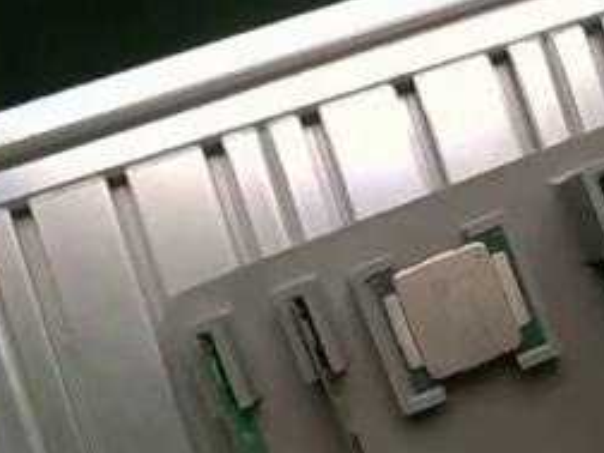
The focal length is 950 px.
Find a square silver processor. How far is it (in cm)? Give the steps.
Position in the image: (449, 300)
Endpoints: (396, 336), (507, 290)
Apparent span = √((507 − 396)² + (336 − 290)²) = 120 px
Physical span ≈ 4.5 cm
Depth = focal length × physical span ÷ apparent span = 950 × 4.5 ÷ 120 = 35.6 cm
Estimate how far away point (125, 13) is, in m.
1.23
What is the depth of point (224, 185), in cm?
37.5
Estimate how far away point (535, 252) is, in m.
0.37
